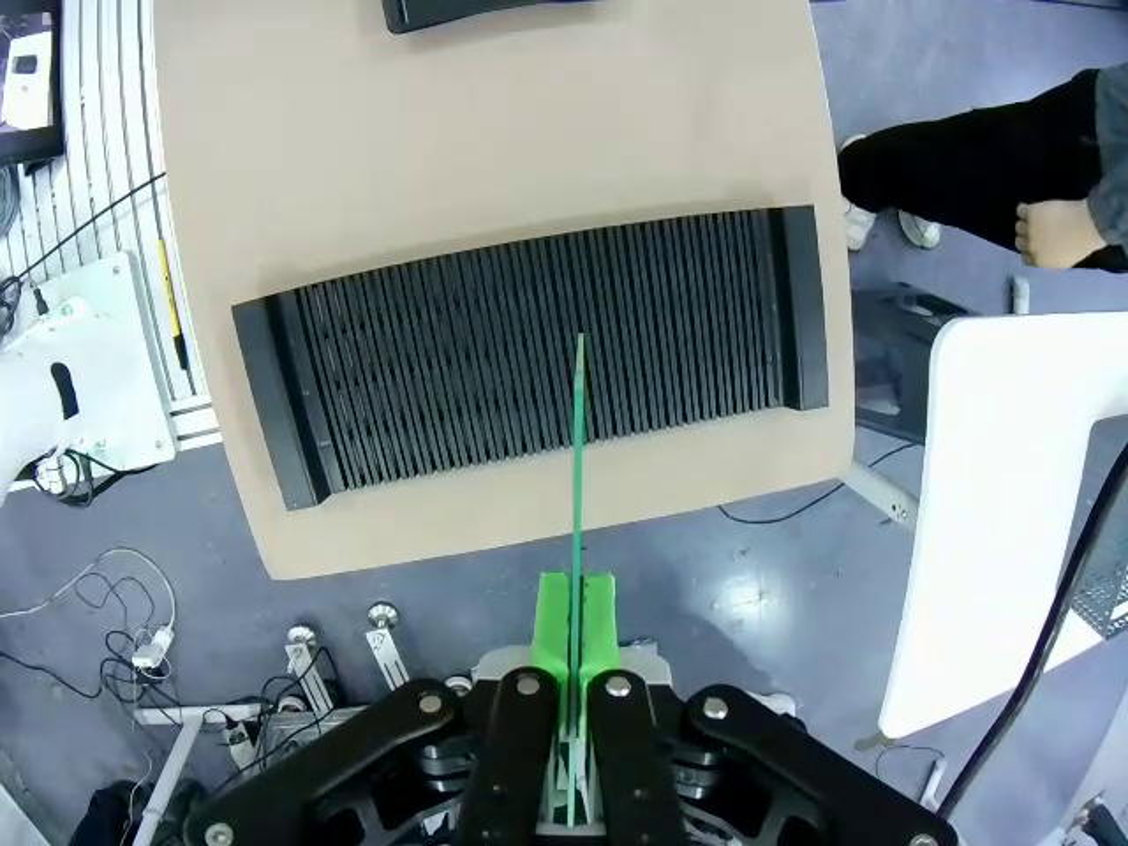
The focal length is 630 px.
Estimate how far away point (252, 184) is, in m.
0.458
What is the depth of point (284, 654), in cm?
161.0
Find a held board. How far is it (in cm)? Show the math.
Location: (547, 360)
Edge pixels: (518, 242), (558, 448)
Apparent span = √((558 − 518)² + (448 − 242)²) = 210 px
True span ≈ 17.7 cm
Distance from the camera = focal length × true span ÷ apparent span = 630 × 17.7 ÷ 210 = 53.1 cm
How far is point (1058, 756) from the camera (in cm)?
223.5
